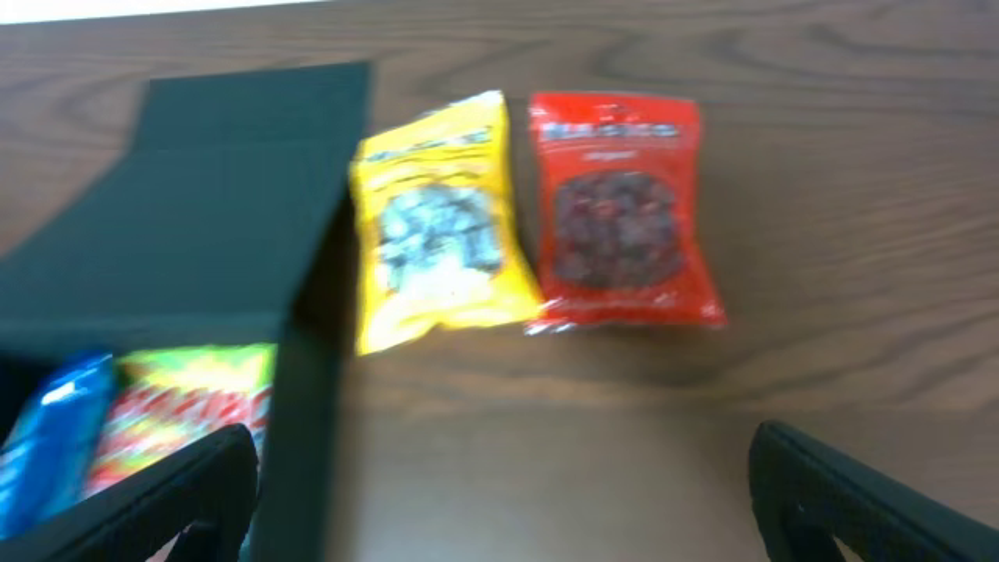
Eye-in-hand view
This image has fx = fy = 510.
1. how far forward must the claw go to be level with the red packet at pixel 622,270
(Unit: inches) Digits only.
7.9
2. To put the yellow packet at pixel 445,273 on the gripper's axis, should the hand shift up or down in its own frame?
down
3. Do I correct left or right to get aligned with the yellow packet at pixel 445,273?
left
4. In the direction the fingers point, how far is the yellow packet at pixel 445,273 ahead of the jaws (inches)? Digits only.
8.2
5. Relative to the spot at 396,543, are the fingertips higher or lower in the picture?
higher
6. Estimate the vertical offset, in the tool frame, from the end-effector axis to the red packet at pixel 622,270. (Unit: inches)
1.9 down
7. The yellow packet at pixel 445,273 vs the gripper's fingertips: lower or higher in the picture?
higher
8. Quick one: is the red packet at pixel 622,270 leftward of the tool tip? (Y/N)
N
